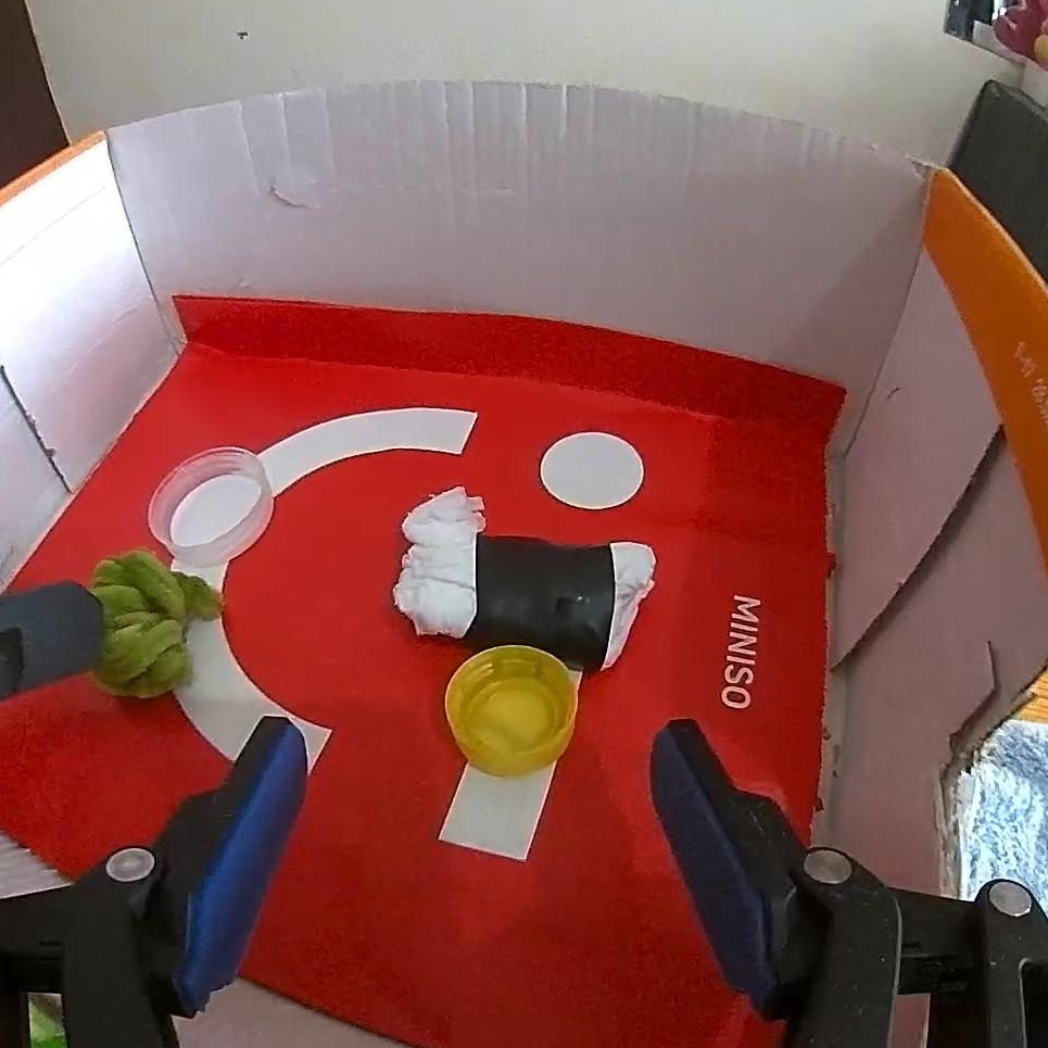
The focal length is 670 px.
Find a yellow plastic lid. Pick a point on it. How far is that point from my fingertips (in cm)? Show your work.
Where the fingertips would meet: pixel (478, 745), depth ≈ 12.9 cm
Yellow plastic lid: pixel (512, 697), depth ≈ 15.9 cm
Ahead = object depth - fingertip depth = 15.9 - 12.9 = 3.0 cm
Right of the fingertips ≈ 0.8 cm
Down from the fingertips ≈ -0.4 cm
Straight-line distance = sqrt(ahead^2 + right^2 + down^2) = sqrt(3.0^2 + 0.8^2 + (-0.4)^2) = 3.1 cm
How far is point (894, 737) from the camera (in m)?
0.121
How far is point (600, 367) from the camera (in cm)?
21.6
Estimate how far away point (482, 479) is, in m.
0.210
